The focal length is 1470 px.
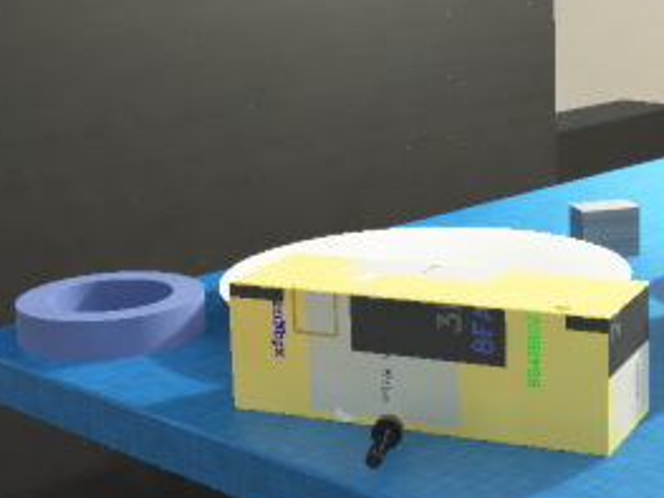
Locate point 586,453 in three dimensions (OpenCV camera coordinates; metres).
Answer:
(0.121, 0.098, 0.698)

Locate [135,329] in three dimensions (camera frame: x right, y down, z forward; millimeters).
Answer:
(-114, 47, 885)

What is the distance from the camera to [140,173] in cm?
125.9

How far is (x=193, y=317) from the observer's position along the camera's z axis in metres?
0.914

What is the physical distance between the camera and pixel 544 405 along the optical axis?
0.703m

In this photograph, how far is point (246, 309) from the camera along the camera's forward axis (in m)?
0.773

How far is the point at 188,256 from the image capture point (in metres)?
1.306

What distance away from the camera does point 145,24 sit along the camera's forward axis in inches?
48.80

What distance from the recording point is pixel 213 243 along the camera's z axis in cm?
132.3

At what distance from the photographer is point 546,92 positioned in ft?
5.267

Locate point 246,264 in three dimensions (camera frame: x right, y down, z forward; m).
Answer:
(-0.057, 0.010, 0.996)

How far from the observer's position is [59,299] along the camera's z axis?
0.952m
